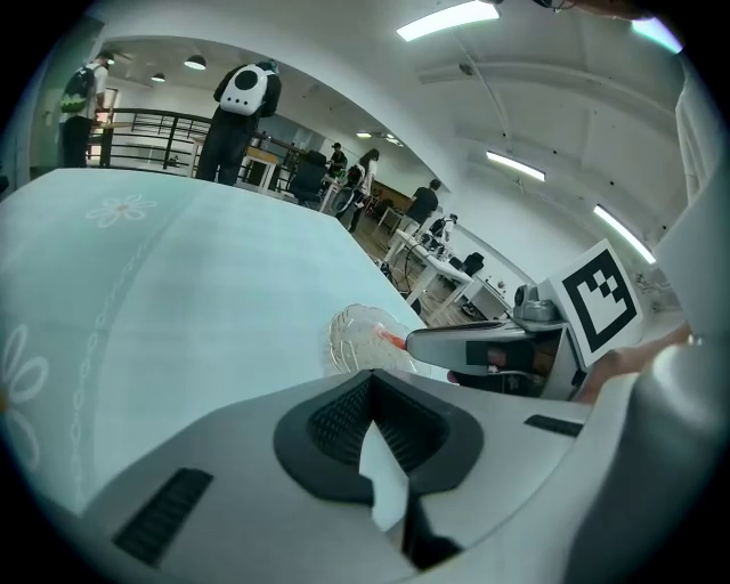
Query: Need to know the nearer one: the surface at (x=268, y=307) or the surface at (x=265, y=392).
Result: surface at (x=265, y=392)
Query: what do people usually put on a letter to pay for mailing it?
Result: a postage stamp
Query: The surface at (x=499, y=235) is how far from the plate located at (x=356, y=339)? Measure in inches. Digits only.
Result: 173
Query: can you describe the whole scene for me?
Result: a gripper is held over a table with a light blue-green cloth, and a second gripper on the right is near a clear dish with something orange at its tip. behind the table is a large white room with several people, some desks and chairs, and bright ceiling lights.
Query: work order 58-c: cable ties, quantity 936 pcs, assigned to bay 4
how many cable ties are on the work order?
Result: 936 pcs
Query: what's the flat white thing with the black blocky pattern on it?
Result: it's a square printed marker, like the fiducial tags used for tracking.
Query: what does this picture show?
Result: it's a fisheye view from a gripper over a pale tablecloth-covered table, with people standing around a big room behind it.
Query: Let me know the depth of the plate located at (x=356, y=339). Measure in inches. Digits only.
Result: 9
